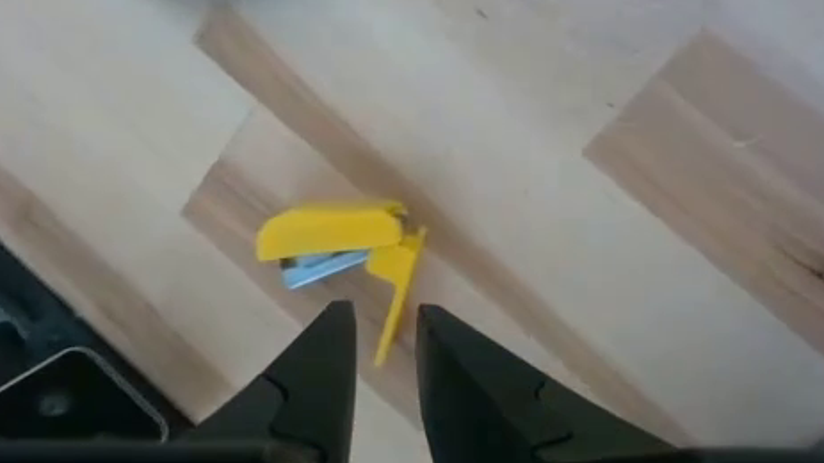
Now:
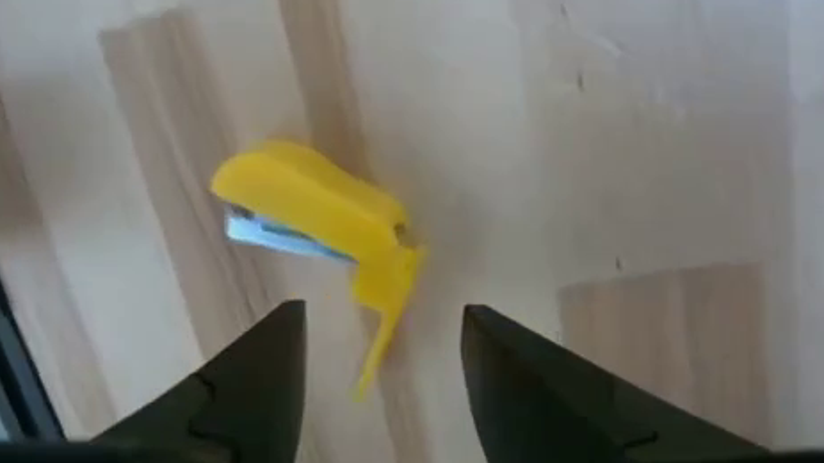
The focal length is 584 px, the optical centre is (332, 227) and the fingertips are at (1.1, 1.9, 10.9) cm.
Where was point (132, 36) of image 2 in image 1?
[200, 199]
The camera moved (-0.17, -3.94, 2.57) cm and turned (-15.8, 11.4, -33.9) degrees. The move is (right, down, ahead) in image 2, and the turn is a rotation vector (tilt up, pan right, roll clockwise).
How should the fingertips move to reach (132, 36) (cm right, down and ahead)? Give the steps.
In image 1: (200, 199)
Lens distortion: small
Without the rotation = (200, 199) rotated by (15.8, -11.4, 33.9) degrees = (158, -85)
Disparity in y = -85 − 36 = -121 px
Pixels from centre = -85 − 227 = -312 px
Depth = (focal length × move down − pixels from centre × move ahead) / disparity = (584 × (-3.94) − (-312) × 2.57) / (-121) = (-2300.96 − (-801.84)) / (-121) = -1499.12 / (-121) = 12.4 cm
Right of the camera = (x − centre x) × depth / focal length = (132 − 332) × 12.4 / 584 = -4.2 cm
Down from the camera = (y − centre y) × depth / focal length = (36 − 227) × 12.4 / 584 = -4.1 cm
Offset = (right, down, depth) − fingertips = (-4.2, -4.1, 12.4) − (1.1, 1.9, 10.9) = (-5.3, -6.0, 1.5) cm
Would closing now pinch that exact spot? no
